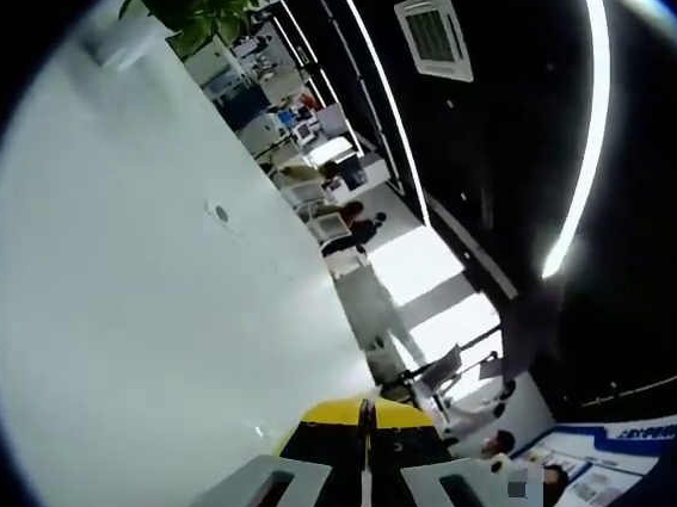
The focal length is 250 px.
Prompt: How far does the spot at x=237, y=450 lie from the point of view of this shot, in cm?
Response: Around 18.7 centimetres.

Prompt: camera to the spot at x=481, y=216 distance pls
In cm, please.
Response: Close to 368.0 centimetres.

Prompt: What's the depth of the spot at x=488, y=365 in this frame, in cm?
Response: That's 143.7 centimetres.

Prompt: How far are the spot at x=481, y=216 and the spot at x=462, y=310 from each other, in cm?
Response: That's roughly 198.8 centimetres.

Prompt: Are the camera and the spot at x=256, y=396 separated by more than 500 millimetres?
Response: no

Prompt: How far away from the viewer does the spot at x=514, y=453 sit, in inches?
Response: I'd estimate 87.8 inches.

